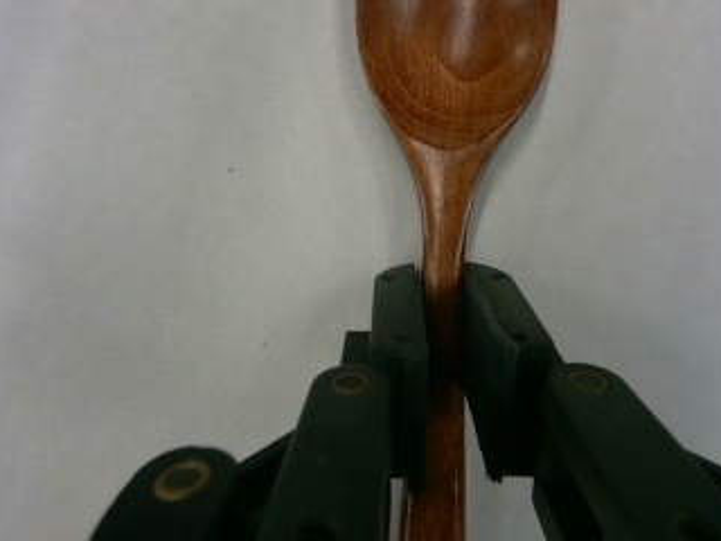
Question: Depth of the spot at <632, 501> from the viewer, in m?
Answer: About 0.045 meters.

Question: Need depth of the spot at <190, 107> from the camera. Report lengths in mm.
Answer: About 115 millimeters.

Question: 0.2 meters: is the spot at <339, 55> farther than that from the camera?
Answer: Nope.

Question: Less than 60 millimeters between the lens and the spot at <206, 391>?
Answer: Nope.

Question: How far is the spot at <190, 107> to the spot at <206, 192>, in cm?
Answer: About 2.0 centimeters.

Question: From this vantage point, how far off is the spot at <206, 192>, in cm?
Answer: About 11.4 centimeters.

